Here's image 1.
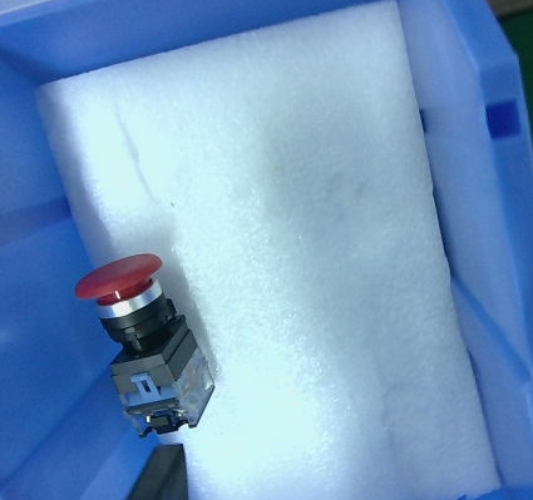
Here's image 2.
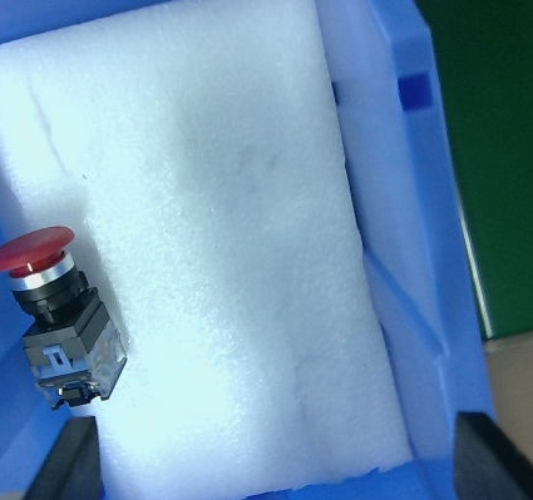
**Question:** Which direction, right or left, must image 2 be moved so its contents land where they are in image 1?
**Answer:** Right.

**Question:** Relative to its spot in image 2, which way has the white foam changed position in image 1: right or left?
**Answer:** Right.

